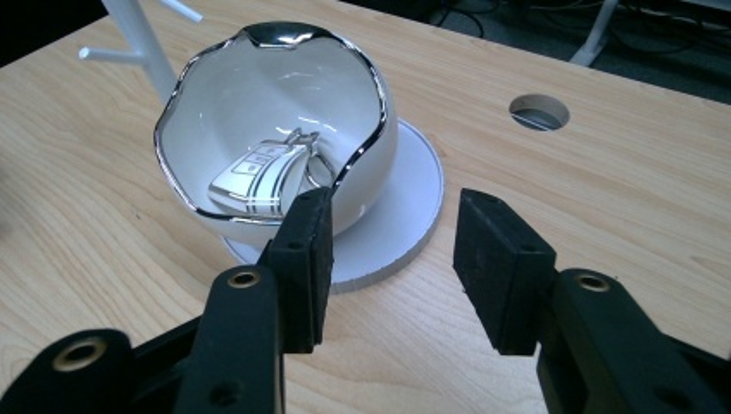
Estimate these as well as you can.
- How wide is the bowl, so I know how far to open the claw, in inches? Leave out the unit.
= 5.4
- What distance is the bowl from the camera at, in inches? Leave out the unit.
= 10.6
